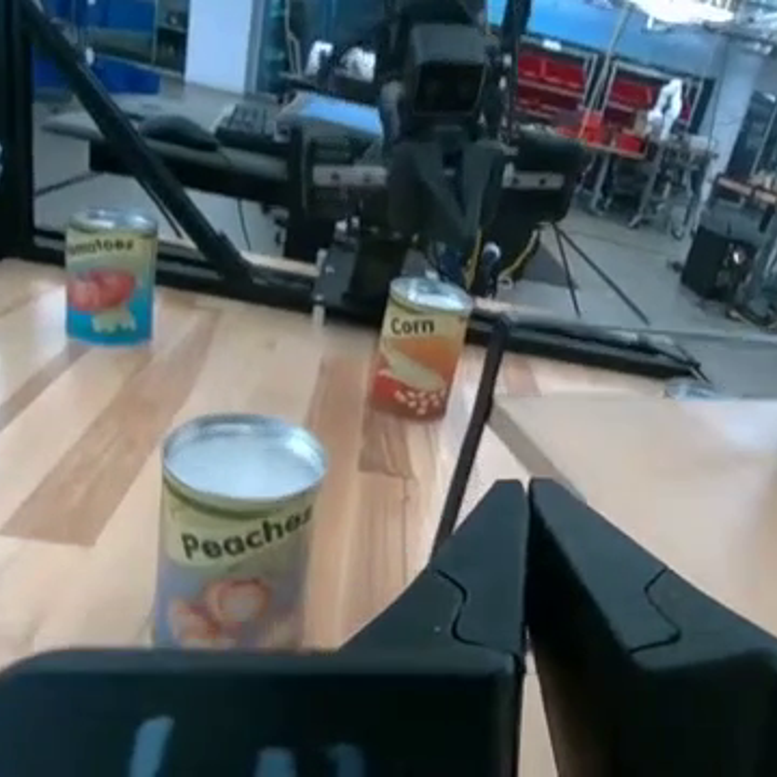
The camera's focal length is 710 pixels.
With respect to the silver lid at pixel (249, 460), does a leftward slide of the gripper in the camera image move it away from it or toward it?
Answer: toward it
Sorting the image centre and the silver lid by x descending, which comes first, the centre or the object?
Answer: the centre
